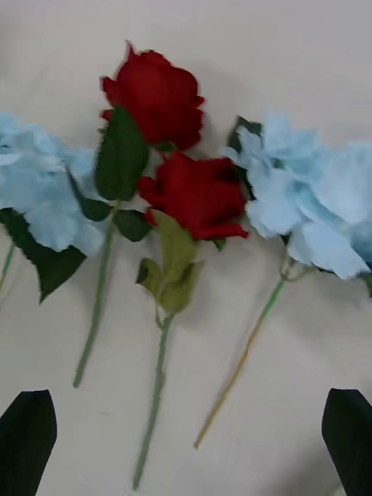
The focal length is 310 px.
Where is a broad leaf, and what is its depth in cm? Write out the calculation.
Position in the image: (123, 153)
Edge pixels: (108, 199), (134, 122)
Span in the image = sqrt((134 - 108)**2 + (199 - 122)**2) = 81 px
Real span ~ 5.5 cm
Distance from the camera = focal length * real span / span in the image = 310 * 5.5 / 81 = 21.0 cm
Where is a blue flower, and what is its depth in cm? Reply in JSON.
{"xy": [341, 229], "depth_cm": 21.0}
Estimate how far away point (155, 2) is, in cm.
28.2
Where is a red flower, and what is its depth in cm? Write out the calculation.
Position in the image: (160, 101)
Edge pixels: (118, 70), (199, 129)
Span in the image = sqrt((199 - 118)**2 + (129 - 70)**2) = 100 px
Real span ~ 7.5 cm
Distance from the camera = focal length * real span / span in the image = 310 * 7.5 / 100 = 23.2 cm
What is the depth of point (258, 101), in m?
0.258
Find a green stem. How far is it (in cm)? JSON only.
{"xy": [159, 376], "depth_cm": 28.1}
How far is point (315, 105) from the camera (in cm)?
24.6
